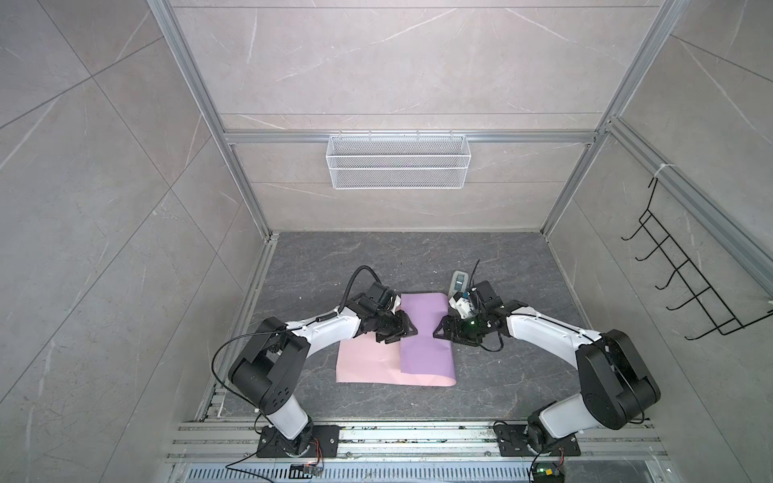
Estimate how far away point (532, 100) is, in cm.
87.1
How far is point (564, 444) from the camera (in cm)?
74.3
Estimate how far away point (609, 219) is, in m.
0.93
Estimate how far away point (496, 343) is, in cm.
73.7
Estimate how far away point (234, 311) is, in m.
1.05
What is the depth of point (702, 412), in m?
0.65
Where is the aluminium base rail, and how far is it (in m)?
(369, 451), 0.743 m
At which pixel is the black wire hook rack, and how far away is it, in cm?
(724, 320), 59.8 cm
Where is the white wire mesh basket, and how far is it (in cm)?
(350, 167), 95.2 cm
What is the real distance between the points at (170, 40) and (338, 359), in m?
0.94
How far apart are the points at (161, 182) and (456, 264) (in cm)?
92.6
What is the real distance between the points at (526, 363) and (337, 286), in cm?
66.6
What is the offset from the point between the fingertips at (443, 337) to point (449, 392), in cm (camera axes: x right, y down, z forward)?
0.9, 14.2, -4.9
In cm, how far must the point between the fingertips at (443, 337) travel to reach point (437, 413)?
20.4
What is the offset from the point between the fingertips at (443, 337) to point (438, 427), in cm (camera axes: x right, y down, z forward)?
-3.0, 21.4, -9.5
